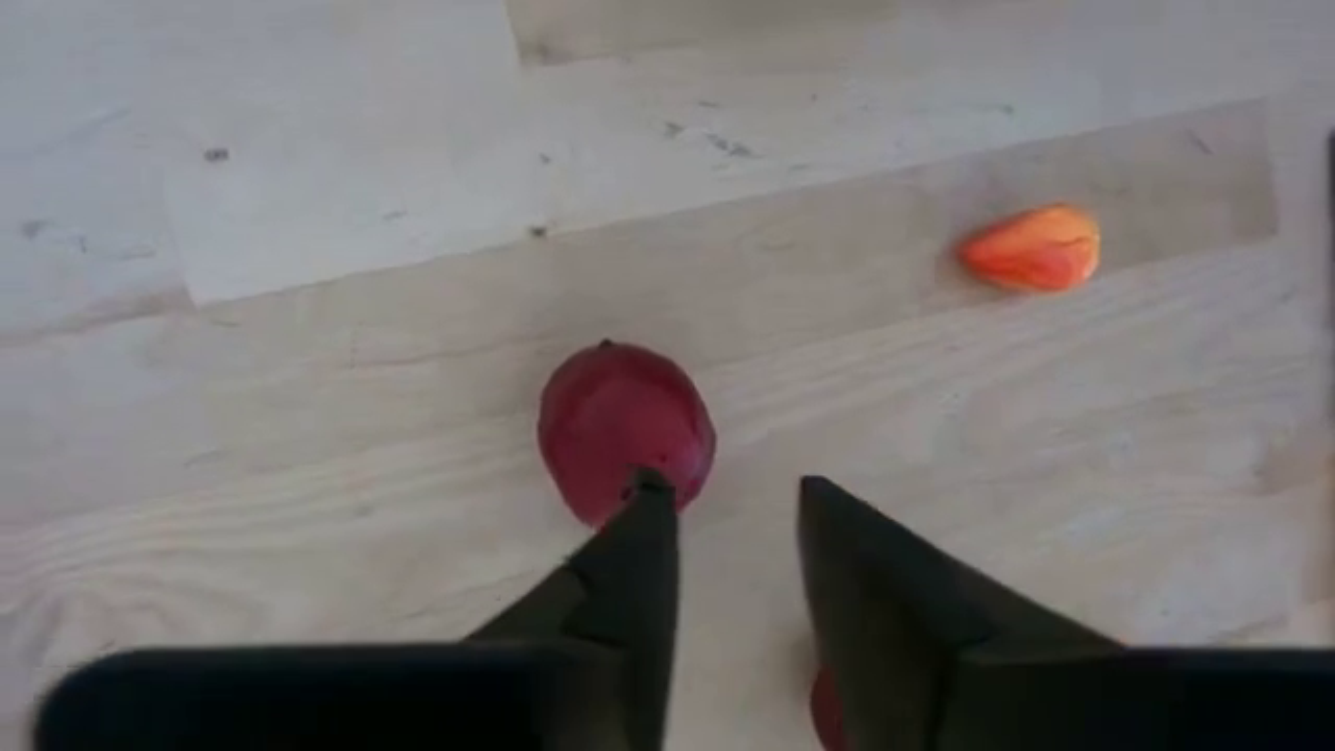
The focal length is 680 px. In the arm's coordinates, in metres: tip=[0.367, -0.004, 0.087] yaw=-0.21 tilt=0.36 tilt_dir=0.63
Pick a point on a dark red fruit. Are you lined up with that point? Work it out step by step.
Dark red fruit: at (624, 424)
Going straight down, the gripper lands at: (663, 445)
Error right in the image ≈ -0.009 m
Error up in the image ≈ 0.005 m
Image right, in the arm's axes = (cos(yaw), sin(yaw)) = (cos(-0.21), sin(-0.21)) = (0.978, -0.208)
Image up, in the arm's axes = (-sin(yaw), cos(yaw)) = (0.208, 0.978)
Move = error right × image right + error up × image up = -0.009 × (0.978, -0.208) + 0.005 × (0.208, 0.978) = (-0.008, 0.007) m
Goal = tip + move = (0.367, -0.004) + (-0.008, 0.007) = (0.359, 0.003) m
Length of the move = √((-0.008)² + 0.007²) = 0.011 m
Lined up (within 0.02 m)? 0.011 < 0.02, so yes
